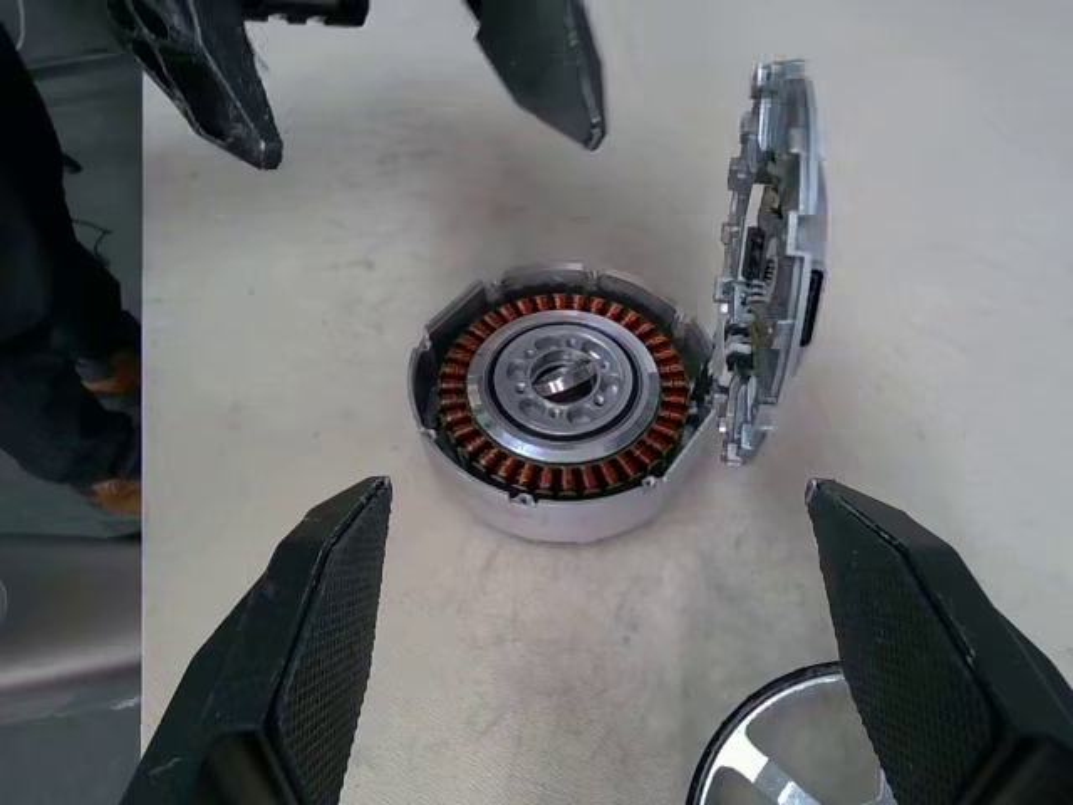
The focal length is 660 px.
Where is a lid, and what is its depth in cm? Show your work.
Location: (768, 289)
Edges: (752, 454), (793, 60)
Span in pixels = sqrt((793 - 752)**2 + (454 - 60)**2) = 396 px
Physical span ~ 8.6 cm
Depth = focal length * physical span / span in pixels = 660 * 8.6 / 396 = 14.3 cm
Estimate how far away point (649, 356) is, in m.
0.19
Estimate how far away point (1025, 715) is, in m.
0.06
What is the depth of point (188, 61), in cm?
10.8
